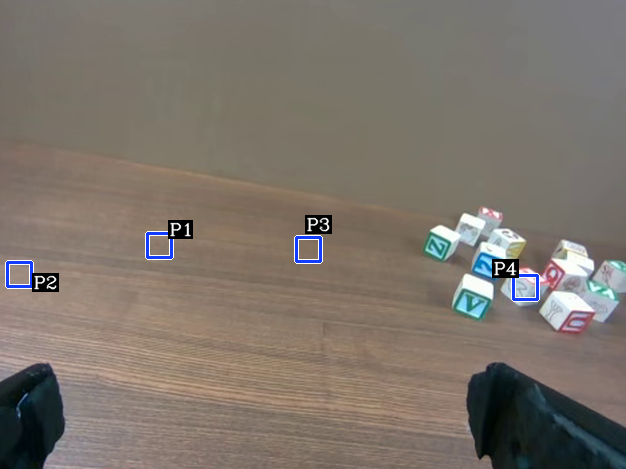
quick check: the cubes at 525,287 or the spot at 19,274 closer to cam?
the spot at 19,274
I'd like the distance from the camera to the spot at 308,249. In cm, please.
50.0 cm
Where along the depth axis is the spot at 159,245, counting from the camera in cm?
43.4 cm
